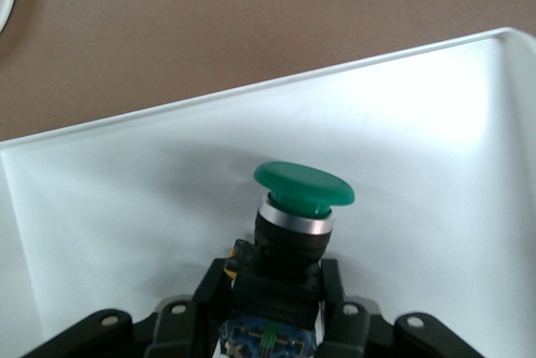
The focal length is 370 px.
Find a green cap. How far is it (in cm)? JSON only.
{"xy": [304, 190], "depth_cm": 13.1}
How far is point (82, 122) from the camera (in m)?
0.261
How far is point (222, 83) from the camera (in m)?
0.246
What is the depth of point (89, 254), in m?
0.226
